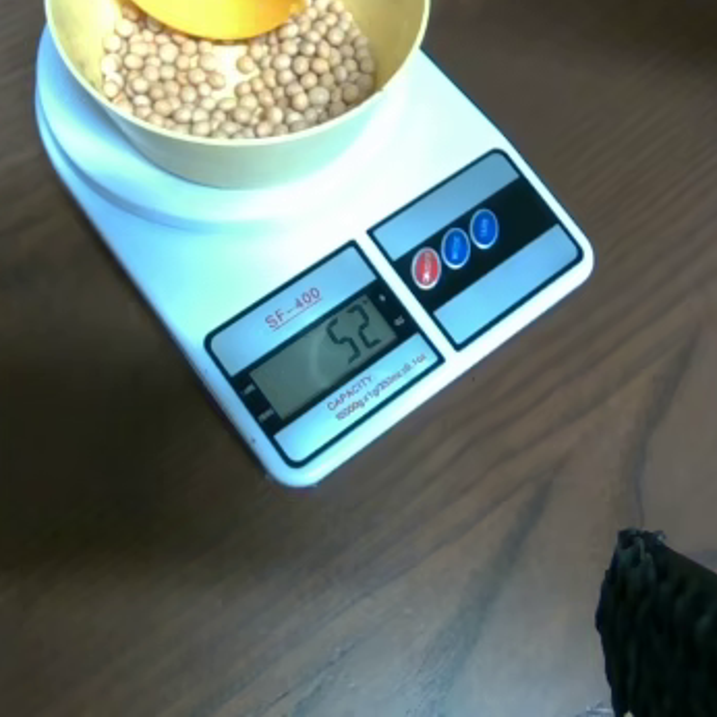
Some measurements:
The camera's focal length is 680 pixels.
From this photo, how wide is the display in inches? 0.8
Tell me how long the display is, end to end. I need it in inches. 2.0
